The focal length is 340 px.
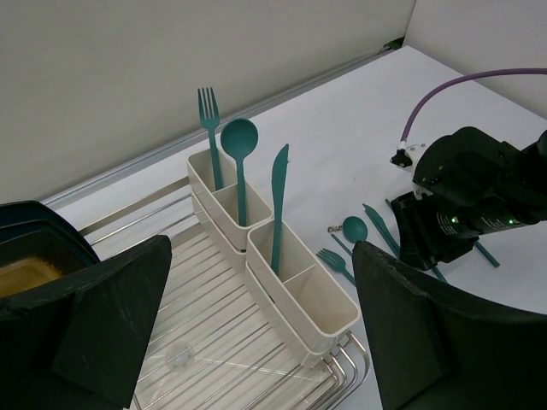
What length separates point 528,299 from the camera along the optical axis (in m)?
0.481

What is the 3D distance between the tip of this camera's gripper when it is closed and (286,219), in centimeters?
41.4

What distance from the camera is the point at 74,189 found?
1.976 feet

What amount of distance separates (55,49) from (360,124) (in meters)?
0.543

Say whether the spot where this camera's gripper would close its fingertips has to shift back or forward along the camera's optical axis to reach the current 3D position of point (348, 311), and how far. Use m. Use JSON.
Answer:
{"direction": "forward", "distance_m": 0.156}

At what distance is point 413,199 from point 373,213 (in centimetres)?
14.3

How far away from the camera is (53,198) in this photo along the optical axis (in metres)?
0.589

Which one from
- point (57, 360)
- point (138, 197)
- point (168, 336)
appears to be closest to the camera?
point (57, 360)

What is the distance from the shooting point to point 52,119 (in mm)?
518

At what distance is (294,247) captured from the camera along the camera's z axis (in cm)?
34.3

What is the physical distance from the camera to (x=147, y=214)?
56.7cm

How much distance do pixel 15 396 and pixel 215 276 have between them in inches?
16.61

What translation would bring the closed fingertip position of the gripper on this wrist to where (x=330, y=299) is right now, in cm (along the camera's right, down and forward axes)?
(6.1, 7.1, 17.2)

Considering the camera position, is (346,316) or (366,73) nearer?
(346,316)

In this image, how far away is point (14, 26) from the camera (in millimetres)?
416

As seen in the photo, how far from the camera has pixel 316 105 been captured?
739 mm

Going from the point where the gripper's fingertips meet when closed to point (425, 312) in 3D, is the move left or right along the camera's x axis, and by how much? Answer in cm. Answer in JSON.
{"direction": "right", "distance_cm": 4.2}

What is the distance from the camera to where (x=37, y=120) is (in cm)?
50.5

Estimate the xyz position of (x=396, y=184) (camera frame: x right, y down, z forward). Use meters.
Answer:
(0.222, -0.042, 0.606)

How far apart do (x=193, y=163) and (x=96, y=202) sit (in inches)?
11.15

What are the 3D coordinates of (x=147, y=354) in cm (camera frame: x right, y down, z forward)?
(-15.9, 18.5, 42.0)

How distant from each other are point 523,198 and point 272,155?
1.383 feet

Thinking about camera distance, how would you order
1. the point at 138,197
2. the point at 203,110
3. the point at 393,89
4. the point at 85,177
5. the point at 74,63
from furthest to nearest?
the point at 393,89 → the point at 85,177 → the point at 138,197 → the point at 74,63 → the point at 203,110

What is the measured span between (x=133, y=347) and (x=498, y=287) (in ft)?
1.775

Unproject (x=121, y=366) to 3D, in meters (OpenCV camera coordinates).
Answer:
(-0.048, 0.050, 0.105)

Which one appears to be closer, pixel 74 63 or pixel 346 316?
pixel 346 316

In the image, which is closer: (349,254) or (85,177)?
(349,254)
